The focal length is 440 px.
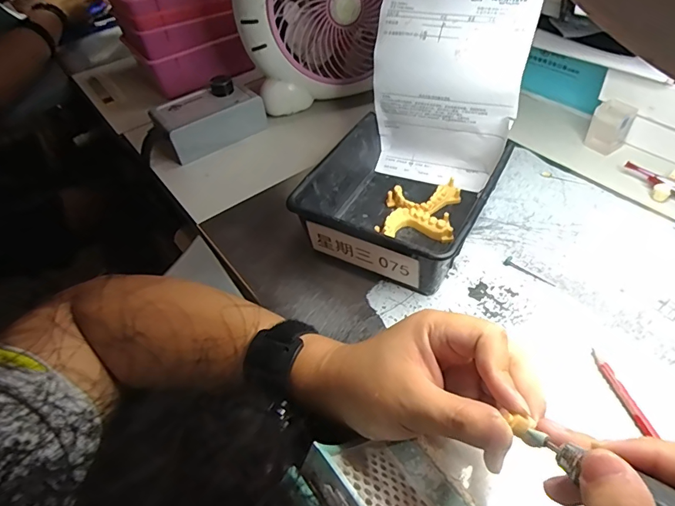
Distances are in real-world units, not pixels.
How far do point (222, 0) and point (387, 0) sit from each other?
0.36 m

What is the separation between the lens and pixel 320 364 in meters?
0.28

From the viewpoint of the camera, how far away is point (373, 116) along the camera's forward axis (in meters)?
0.49

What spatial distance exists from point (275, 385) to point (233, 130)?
40.6cm

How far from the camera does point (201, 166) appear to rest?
1.942 ft

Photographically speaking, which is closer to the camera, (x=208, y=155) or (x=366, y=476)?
(x=366, y=476)

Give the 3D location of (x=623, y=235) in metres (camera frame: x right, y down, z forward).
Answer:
(0.280, -0.017, 0.422)

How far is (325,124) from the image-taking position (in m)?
0.66

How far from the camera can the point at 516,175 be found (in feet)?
1.65

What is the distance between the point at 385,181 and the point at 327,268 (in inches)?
5.80

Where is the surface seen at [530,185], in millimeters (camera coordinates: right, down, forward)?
(216, -75, 487)

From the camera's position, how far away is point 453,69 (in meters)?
0.42

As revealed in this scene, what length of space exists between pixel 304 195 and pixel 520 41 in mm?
236

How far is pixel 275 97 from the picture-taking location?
2.007ft

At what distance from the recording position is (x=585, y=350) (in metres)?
0.34

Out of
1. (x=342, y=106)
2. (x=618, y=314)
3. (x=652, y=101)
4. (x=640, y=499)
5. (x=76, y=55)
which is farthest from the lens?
(x=76, y=55)

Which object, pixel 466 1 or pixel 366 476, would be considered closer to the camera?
pixel 366 476

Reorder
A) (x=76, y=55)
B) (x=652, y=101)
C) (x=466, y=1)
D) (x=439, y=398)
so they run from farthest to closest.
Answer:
(x=76, y=55) > (x=652, y=101) > (x=466, y=1) > (x=439, y=398)

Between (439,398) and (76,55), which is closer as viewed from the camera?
(439,398)

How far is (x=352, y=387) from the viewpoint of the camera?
261mm

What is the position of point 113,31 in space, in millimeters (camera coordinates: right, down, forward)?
(-453, -448, 913)

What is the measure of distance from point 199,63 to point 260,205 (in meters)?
0.34

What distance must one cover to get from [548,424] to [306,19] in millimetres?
542
